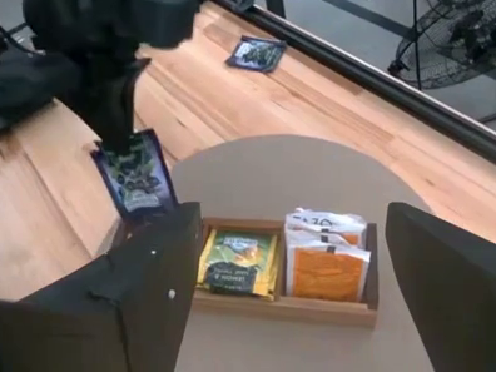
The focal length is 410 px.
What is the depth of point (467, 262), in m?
0.072
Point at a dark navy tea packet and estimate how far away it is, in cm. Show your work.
Location: (134, 178)
Endpoints: (126, 152), (151, 214)
Size in pixels = √((151 - 126)² + (214 - 152)²) = 67 px
Physical size ≈ 5.8 cm
Depth = focal length · physical size / size in pixels = 410 · 5.8 / 67 = 35.5 cm
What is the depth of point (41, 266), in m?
0.452
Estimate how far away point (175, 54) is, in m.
0.643
